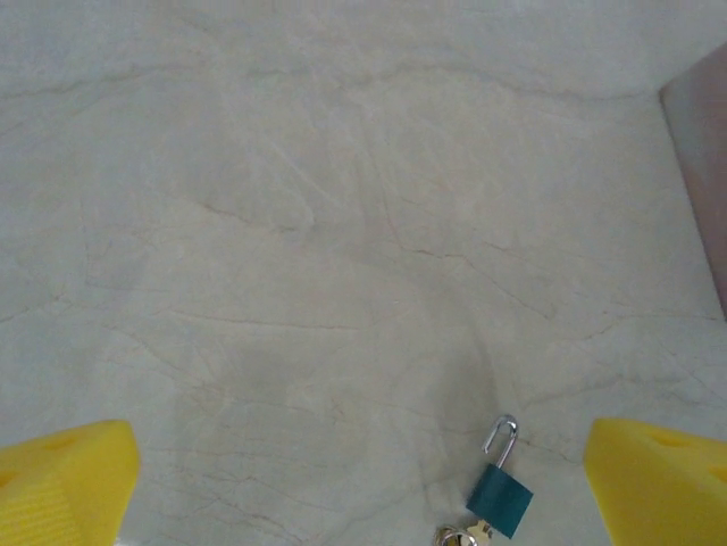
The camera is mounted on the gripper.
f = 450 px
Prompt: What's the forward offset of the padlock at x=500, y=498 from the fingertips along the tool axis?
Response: Approximately 0.074 m.

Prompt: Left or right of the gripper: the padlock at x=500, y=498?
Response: Right.

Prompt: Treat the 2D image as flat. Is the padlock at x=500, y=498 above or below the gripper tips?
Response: Below.

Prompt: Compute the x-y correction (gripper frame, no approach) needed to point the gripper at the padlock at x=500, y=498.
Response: Right: 0.067 m, down: 0.115 m.

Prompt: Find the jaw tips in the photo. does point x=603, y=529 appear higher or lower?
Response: Lower.

